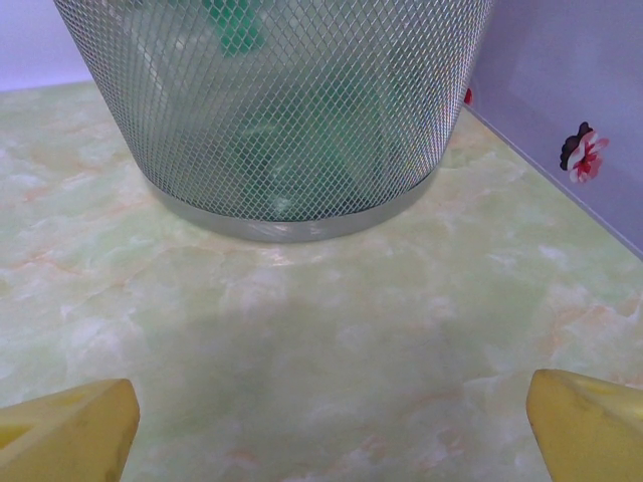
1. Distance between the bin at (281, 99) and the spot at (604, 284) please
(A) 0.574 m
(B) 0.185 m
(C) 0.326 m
B
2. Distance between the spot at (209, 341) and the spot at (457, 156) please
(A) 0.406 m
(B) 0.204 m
B
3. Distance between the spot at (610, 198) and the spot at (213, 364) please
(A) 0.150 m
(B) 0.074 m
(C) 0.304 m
C
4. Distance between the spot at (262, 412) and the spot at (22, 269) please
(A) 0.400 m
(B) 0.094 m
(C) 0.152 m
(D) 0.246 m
C
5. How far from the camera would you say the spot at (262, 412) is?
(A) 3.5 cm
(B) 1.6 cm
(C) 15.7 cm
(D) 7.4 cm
C
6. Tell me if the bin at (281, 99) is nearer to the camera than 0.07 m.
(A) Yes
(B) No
B
